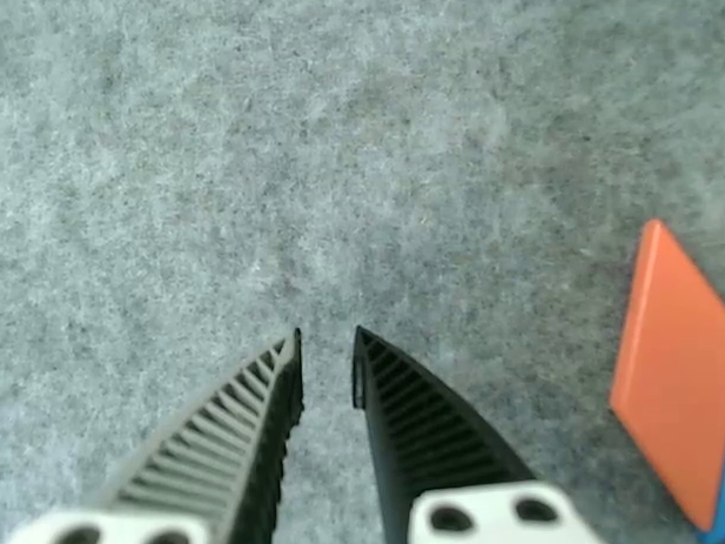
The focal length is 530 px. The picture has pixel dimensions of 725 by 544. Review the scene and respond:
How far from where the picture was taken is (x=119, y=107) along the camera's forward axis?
17.5 cm

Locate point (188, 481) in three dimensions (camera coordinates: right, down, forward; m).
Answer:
(-0.027, 0.032, 0.082)

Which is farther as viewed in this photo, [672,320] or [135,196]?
[135,196]

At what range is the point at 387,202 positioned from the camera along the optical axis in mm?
156

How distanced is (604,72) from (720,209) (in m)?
0.048

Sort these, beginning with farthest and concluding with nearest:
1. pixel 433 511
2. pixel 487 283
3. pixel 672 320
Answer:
pixel 487 283
pixel 672 320
pixel 433 511

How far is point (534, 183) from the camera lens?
14.9cm

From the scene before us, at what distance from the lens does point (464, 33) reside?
155 mm

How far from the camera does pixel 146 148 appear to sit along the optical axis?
17.2 centimetres

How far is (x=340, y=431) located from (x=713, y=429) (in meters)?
0.095

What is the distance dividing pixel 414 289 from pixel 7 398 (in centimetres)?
14.1

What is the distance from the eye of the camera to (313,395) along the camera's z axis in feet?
0.517

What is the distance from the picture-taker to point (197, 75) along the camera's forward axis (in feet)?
0.557

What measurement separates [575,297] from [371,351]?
0.201 ft

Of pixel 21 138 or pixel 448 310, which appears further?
pixel 21 138

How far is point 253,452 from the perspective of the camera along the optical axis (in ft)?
0.286

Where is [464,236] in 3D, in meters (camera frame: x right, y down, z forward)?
(0.029, -0.010, 0.152)

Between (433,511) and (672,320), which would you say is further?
(672,320)

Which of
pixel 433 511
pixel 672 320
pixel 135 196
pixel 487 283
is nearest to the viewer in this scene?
pixel 433 511

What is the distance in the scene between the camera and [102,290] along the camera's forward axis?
0.172m

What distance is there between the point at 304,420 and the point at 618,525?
0.293 feet

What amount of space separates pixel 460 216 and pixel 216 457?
3.77 inches

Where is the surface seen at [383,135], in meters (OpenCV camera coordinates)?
(0.006, -0.040, 0.158)
